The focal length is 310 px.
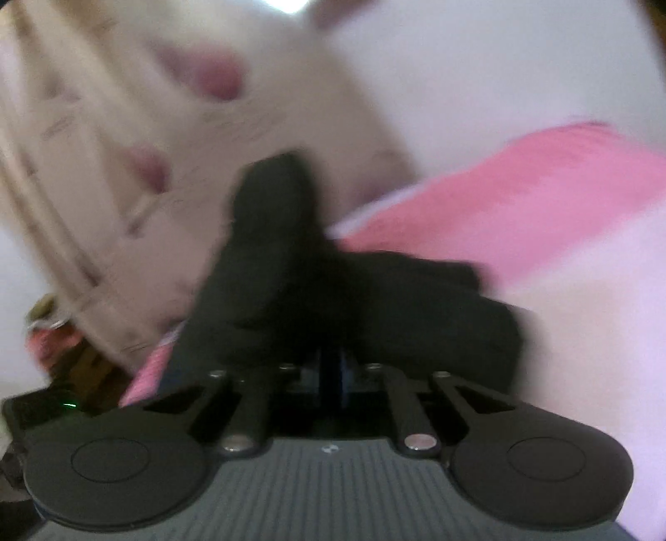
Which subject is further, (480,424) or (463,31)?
(463,31)

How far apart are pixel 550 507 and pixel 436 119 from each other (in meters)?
0.504

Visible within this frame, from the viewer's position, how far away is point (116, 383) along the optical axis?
1035 millimetres

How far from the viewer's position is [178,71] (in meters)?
0.383

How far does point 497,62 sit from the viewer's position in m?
0.331

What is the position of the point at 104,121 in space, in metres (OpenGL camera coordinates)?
(-0.532, 0.361, -0.494)

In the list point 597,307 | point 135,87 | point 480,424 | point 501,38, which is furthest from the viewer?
point 135,87

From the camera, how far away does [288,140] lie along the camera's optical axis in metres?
0.477

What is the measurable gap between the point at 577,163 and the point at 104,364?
61.85 inches

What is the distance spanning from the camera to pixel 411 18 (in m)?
0.322

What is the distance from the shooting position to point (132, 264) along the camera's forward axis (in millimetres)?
805

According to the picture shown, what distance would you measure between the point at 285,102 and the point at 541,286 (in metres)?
0.436

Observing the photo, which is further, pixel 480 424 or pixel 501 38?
pixel 501 38

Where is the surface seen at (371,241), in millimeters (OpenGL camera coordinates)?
(50, 55, -453)

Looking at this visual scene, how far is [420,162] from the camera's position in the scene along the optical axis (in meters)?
0.480

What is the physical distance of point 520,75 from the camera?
1.085ft

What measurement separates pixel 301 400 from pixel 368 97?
46.5cm

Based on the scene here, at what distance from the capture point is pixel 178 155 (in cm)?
53.8

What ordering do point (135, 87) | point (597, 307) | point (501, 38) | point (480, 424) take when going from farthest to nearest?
point (135, 87)
point (501, 38)
point (597, 307)
point (480, 424)

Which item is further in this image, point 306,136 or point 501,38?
point 306,136

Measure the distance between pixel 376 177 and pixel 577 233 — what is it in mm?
351

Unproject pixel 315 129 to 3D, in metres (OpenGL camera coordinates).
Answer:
(-0.035, 0.242, -0.463)

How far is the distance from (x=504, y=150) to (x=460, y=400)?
464mm
